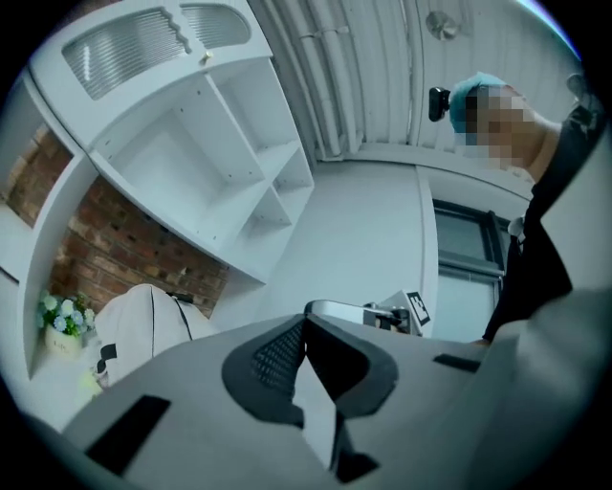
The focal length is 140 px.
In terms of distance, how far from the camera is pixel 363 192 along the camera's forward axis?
1.157m

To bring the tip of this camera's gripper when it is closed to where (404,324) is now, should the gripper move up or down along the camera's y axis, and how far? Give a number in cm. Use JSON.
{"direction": "down", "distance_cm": 5.2}

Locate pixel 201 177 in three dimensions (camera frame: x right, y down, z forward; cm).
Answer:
(-41.9, -26.7, 47.4)

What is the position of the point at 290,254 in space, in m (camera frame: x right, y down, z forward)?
(-0.118, 0.073, 1.059)

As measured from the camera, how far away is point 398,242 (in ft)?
2.841

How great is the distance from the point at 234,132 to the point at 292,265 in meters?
0.830

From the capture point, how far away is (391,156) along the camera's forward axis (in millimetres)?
1177

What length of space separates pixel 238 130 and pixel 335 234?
848mm

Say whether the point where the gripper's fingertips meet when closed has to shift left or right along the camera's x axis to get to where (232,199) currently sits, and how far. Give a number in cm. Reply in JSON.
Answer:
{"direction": "left", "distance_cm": 28.3}

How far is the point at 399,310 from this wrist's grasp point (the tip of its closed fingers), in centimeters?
12.5

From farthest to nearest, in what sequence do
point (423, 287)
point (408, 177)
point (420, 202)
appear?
point (408, 177) → point (420, 202) → point (423, 287)

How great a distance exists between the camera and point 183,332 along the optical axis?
0.823ft

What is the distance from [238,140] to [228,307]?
0.702m

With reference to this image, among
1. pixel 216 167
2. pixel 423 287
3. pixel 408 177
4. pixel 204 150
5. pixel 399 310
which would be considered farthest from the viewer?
pixel 408 177

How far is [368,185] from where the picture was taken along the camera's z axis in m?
1.191

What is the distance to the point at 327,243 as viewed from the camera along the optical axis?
3.330 ft

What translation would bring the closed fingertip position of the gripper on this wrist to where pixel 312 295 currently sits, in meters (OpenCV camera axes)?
(0.029, 0.263, 0.754)

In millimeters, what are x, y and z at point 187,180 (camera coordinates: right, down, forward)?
(-445, -241, 429)

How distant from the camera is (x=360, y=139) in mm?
1238

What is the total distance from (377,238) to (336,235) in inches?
11.27

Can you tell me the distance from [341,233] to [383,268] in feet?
1.217

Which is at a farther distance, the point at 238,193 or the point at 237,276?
the point at 237,276

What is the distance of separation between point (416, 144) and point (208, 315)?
2.249 meters

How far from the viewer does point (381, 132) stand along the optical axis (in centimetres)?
119.1

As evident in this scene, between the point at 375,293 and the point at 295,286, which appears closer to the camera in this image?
the point at 375,293

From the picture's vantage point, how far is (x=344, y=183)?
1.282m
